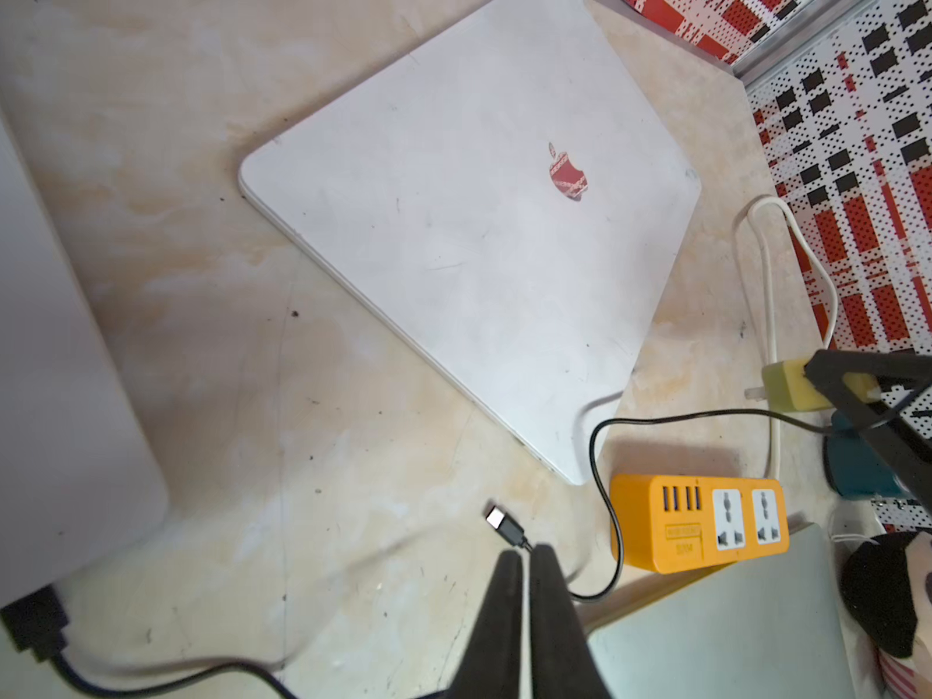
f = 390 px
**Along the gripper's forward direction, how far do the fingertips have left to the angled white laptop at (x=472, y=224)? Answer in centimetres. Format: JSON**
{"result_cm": 15.2}

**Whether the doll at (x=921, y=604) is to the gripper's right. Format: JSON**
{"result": true}

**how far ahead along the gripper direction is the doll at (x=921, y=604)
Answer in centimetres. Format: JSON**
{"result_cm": 13.8}

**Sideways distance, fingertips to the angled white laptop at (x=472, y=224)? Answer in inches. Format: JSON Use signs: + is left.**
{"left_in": 1.1}

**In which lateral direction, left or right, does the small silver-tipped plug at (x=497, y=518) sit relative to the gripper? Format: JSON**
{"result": "left"}

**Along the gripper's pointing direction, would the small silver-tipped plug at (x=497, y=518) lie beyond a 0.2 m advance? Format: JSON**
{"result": false}

